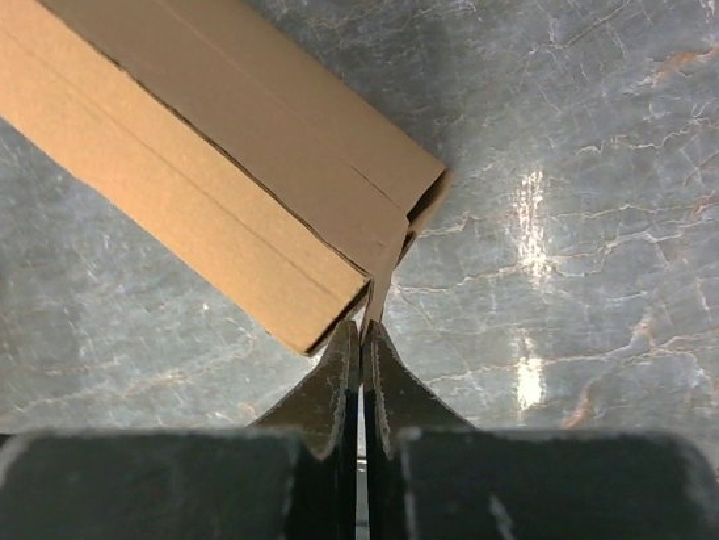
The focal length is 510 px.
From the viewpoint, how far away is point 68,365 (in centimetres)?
44.4

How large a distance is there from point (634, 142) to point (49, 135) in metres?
0.308

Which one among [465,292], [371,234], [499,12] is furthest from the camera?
[465,292]

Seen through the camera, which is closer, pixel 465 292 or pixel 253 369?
pixel 465 292

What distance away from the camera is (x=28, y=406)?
465 mm

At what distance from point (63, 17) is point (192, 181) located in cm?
6.8

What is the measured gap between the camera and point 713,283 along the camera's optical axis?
31.9cm

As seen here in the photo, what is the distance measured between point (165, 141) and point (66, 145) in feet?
0.136

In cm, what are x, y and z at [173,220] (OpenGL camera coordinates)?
(-6.6, 1.8, -18.3)

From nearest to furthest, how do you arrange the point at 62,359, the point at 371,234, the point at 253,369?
1. the point at 371,234
2. the point at 253,369
3. the point at 62,359

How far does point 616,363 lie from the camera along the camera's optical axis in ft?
1.131

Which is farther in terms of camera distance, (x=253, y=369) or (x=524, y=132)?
(x=253, y=369)

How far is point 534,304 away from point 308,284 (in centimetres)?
21.9

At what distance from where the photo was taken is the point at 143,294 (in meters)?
0.410

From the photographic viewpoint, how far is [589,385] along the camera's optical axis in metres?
0.353

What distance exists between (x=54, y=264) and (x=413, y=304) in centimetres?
29.5

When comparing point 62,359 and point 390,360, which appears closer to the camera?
point 390,360

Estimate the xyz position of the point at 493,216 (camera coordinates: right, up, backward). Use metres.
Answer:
(0.089, 0.036, -0.338)

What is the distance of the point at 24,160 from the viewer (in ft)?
1.321

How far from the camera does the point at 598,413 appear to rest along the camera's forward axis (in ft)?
1.168

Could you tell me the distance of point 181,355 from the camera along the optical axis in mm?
417

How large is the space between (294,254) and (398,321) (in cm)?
20.6

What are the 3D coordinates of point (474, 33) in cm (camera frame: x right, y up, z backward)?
(7.1, 14.5, -31.4)
